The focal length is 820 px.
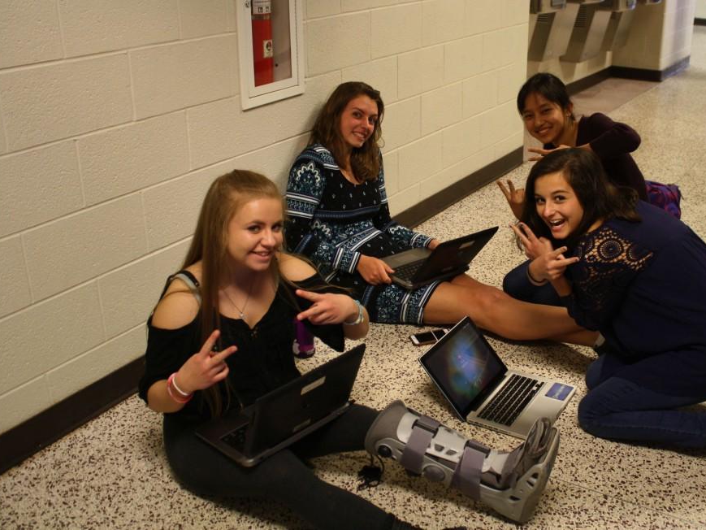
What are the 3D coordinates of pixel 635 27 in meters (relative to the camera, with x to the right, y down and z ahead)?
(2.23, -1.87, 6.46)

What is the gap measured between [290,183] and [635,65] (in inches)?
187

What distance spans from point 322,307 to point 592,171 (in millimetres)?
792

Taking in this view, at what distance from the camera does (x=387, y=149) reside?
10.7ft

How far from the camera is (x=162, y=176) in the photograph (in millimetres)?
2278

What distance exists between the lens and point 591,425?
82.7 inches

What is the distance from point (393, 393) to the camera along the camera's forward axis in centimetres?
230

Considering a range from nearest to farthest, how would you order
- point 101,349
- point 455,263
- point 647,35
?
1. point 101,349
2. point 455,263
3. point 647,35

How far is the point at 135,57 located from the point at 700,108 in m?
4.54

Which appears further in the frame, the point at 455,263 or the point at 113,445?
the point at 455,263

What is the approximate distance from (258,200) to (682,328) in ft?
3.53

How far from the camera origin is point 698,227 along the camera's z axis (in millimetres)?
3441

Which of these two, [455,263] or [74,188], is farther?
[455,263]

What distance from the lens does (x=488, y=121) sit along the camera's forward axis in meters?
4.07

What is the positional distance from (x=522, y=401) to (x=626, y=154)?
1032mm

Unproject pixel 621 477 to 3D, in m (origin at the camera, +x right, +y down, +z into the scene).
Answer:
(0.64, 0.50, 1.95)

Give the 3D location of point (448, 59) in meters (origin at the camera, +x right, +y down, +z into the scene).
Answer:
(0.41, -0.89, 3.57)

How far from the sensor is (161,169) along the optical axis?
2.27m

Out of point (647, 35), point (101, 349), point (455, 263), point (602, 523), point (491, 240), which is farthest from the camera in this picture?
point (647, 35)

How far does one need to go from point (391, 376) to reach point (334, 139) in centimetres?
83

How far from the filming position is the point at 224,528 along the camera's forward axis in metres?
1.80

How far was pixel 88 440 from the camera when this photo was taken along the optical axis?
2.13 metres

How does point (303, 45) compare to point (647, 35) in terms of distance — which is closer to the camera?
point (303, 45)
